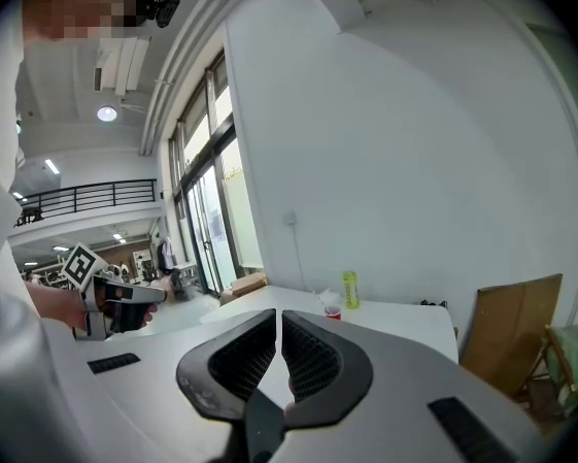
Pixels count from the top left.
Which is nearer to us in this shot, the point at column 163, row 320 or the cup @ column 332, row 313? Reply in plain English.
Looking at the point at column 163, row 320 and the cup @ column 332, row 313, the camera sits closer to the cup @ column 332, row 313.
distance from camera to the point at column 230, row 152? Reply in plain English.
The z-distance from the camera to the point at column 230, row 152 is 1.88 metres.
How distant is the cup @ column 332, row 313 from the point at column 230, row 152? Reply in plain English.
The Euclidean distance from the point at column 230, row 152 to the cup @ column 332, row 313 measures 2.13 metres.
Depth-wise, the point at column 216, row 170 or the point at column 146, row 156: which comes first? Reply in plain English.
When the point at column 216, row 170 and the point at column 146, row 156 are compared by distance to the camera, the closer is the point at column 216, row 170.
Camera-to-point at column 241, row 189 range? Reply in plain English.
In camera coordinates, the point at column 241, row 189 has a depth of 1.79 metres.
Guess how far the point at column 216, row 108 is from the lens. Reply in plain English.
The point at column 216, row 108 is at a depth of 1.97 metres.
